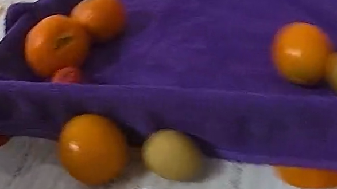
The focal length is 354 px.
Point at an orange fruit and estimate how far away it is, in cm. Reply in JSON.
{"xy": [92, 149], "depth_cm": 15.6}
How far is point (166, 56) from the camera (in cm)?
22.8
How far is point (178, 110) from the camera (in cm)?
15.6
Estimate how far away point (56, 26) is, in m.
0.208
